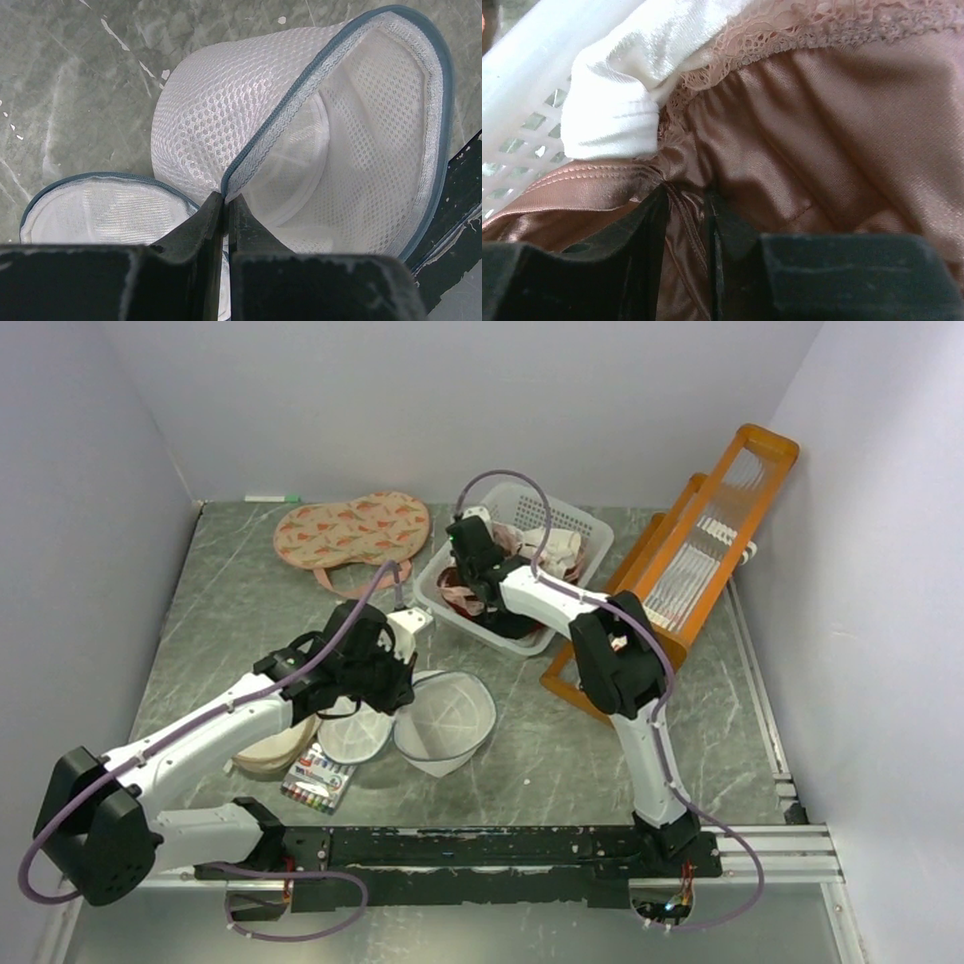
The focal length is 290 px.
1. Relative to the TCP, is the bra @ x=822, y=134 off to the right? Answer yes or no.
Yes.
2. What distance separates the bra @ x=822, y=134 from the camera?
0.126 metres.
3. Is the white garment @ x=615, y=100 left or right of the gripper, and by how much?
0.027 metres to the left.
4. In this picture, how far from the camera is the white garment @ x=615, y=100?
0.118 metres.
